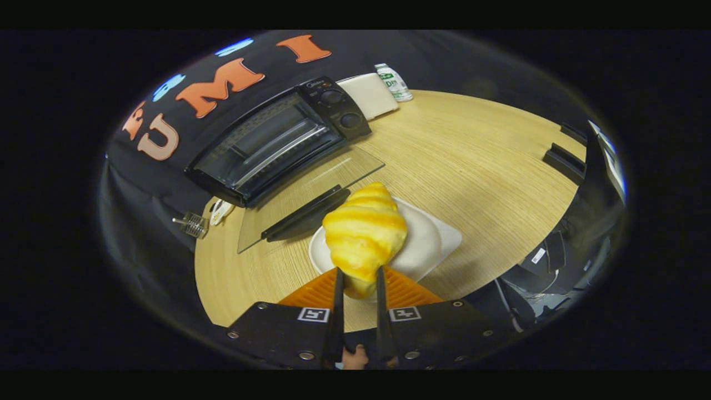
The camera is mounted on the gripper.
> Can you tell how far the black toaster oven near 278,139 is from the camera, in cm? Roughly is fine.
39 centimeters
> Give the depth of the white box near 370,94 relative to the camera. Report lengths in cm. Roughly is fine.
34 centimeters
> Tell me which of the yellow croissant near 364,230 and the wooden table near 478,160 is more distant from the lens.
the wooden table
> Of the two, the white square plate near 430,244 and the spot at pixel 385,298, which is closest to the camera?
the spot at pixel 385,298
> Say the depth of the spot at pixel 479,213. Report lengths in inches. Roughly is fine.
6 inches
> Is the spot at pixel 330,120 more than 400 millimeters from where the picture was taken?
no
